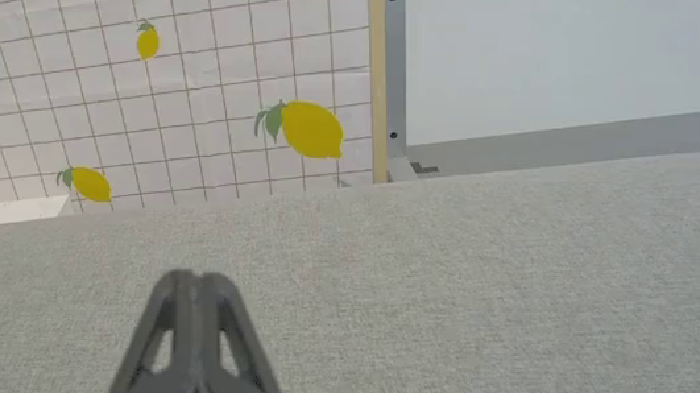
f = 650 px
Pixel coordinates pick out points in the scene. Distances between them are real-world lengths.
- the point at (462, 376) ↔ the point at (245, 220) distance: 6.6 inches
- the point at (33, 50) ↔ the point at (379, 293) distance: 27.5 inches
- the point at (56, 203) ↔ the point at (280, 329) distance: 28.6 inches
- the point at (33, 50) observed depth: 31.9 inches
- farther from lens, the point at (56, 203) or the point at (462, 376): The point at (56, 203)
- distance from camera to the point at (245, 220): 15.4 inches
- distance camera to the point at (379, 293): 12.6 inches
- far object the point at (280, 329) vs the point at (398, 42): The point at (398, 42)
